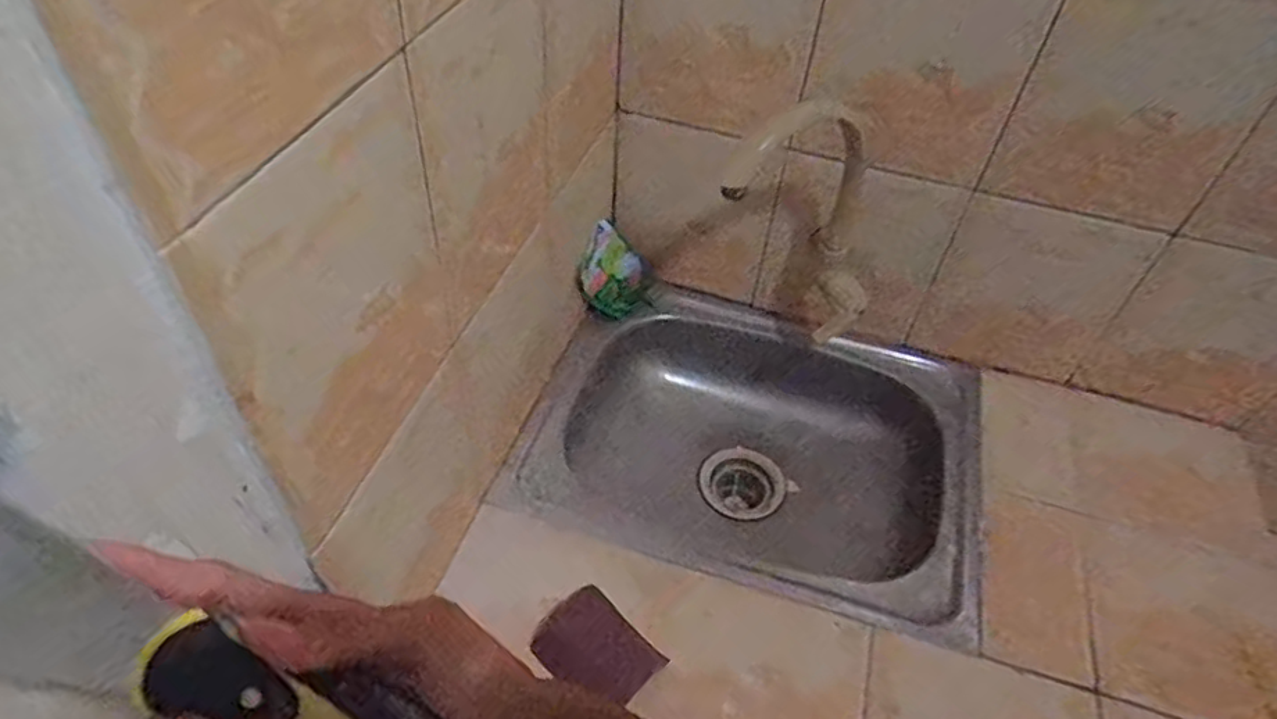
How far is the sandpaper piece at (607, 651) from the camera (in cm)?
69.8
